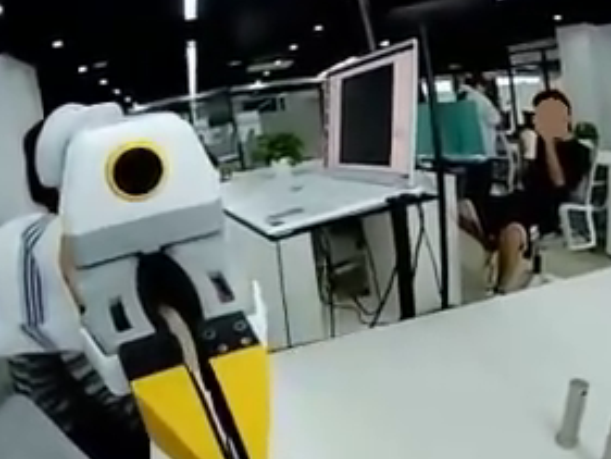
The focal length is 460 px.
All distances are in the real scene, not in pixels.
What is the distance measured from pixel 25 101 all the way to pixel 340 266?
11.177 feet

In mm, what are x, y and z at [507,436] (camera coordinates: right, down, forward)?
(204, 187, 387)

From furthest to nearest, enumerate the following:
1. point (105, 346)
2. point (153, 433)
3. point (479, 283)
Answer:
point (479, 283)
point (105, 346)
point (153, 433)

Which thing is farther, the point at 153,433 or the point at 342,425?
the point at 342,425

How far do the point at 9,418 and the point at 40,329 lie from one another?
7.9cm

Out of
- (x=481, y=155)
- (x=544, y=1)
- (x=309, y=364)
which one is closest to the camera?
(x=309, y=364)

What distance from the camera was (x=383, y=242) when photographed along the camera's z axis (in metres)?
2.42

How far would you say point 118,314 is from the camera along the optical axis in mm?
177

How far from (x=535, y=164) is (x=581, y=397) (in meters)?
2.23

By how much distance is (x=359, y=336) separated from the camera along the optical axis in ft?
2.10

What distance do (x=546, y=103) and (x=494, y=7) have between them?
77.4 centimetres

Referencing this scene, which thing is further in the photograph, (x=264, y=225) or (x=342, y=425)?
(x=264, y=225)

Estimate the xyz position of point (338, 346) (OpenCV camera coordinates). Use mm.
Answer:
(46, 159, 618)

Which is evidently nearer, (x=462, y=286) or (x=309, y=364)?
(x=309, y=364)

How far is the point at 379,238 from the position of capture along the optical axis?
2440 millimetres

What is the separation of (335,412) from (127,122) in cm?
38.5

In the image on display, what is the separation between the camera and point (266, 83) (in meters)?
5.39

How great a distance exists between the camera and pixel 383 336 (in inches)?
24.88

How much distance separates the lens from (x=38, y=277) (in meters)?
0.27

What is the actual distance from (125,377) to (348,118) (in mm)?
824

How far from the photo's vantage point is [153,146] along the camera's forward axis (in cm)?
19.0

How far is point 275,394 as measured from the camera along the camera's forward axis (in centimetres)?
51.4

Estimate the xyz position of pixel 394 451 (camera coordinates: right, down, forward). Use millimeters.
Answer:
(88, 202, 390)
